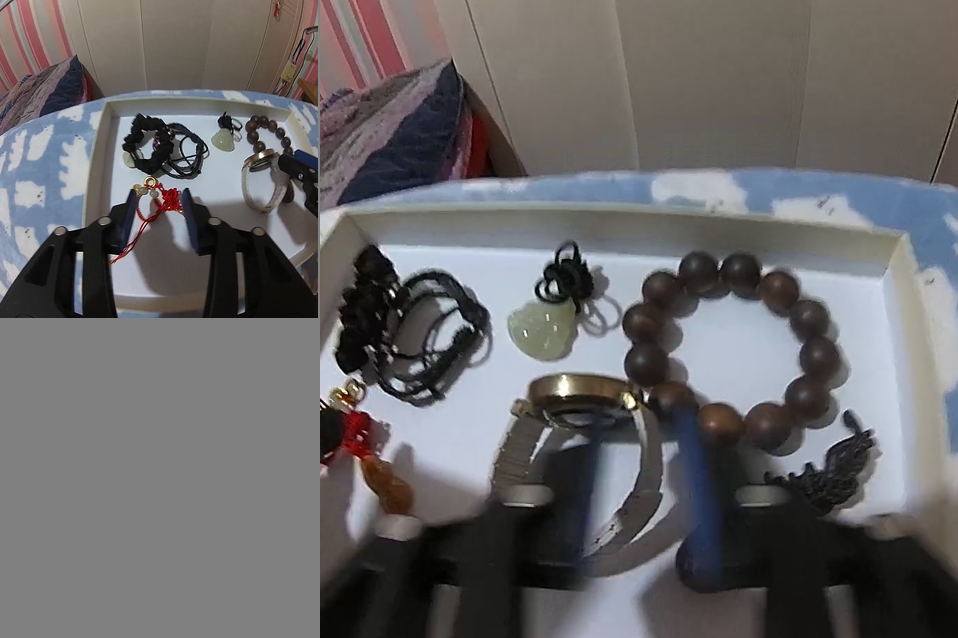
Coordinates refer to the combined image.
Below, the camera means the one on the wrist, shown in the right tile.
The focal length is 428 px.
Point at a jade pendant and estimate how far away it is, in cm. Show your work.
Position in the image: (539, 327)
Edges: (507, 329), (577, 332)
Apparent size = √((577 − 507)² + (332 − 329)²) = 70 px
Physical size ≈ 3.4 cm
Distance from the camera = focal length × physical size / apparent size = 428 × 3.4 / 70 = 20.8 cm
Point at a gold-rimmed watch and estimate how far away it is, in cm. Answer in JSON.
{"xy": [581, 404], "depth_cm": 13.9}
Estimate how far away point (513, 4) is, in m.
0.70
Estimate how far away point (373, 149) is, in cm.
76.2
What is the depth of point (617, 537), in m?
0.12
